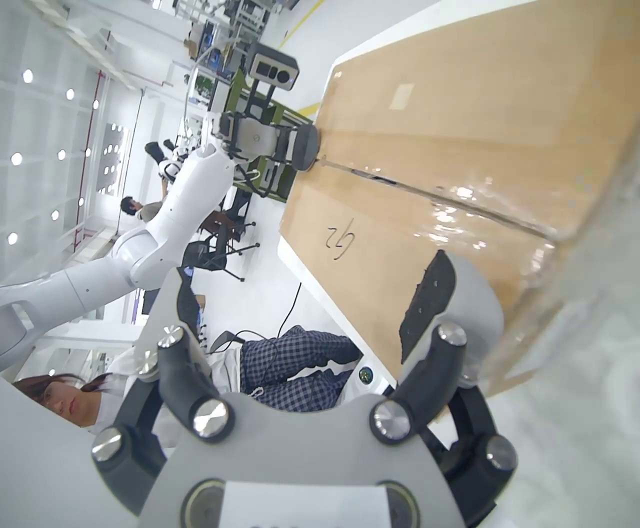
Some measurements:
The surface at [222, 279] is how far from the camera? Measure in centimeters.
around 351.2 cm
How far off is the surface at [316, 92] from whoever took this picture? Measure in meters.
around 2.115 m
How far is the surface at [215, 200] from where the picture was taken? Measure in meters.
around 0.451 m
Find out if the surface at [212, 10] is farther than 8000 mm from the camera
no
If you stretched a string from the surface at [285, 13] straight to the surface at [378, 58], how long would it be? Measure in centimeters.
around 477.2 cm
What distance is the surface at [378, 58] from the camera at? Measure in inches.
around 9.0 in
